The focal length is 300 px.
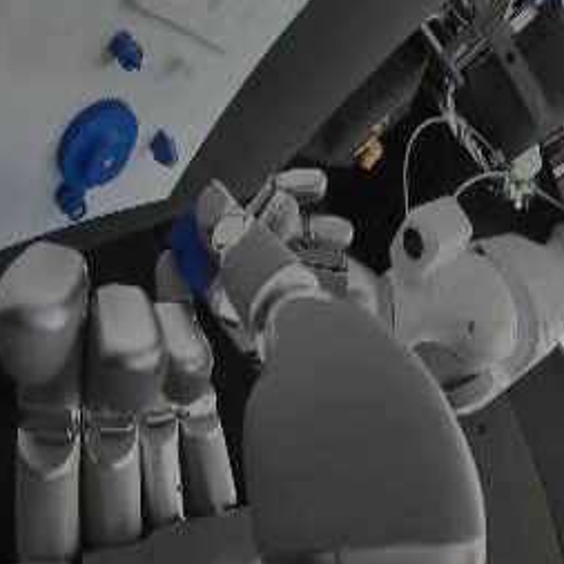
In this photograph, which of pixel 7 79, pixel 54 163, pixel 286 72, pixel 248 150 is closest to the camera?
pixel 7 79

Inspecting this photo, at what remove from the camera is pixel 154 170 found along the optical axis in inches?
10.97

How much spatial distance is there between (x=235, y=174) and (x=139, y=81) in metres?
0.34

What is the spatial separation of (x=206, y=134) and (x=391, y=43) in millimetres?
423

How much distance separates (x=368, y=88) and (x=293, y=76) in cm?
108.7

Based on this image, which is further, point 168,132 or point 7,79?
point 168,132

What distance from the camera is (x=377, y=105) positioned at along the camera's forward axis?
128.7 centimetres

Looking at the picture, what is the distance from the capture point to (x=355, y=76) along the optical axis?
1.753ft

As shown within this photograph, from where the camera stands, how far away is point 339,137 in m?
1.36

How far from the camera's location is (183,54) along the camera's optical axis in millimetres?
186

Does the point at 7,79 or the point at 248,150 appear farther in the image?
the point at 248,150

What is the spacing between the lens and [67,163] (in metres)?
0.16

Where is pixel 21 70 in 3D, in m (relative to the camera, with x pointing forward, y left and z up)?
(0.096, 0.116, 0.087)

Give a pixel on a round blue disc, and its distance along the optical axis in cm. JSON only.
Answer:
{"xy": [99, 143], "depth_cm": 16.3}

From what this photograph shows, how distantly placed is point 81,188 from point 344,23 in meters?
0.33

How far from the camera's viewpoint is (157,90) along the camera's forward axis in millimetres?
193

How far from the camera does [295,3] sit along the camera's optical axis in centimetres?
22.5

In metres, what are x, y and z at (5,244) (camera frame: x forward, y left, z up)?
(0.160, 0.198, 0.031)
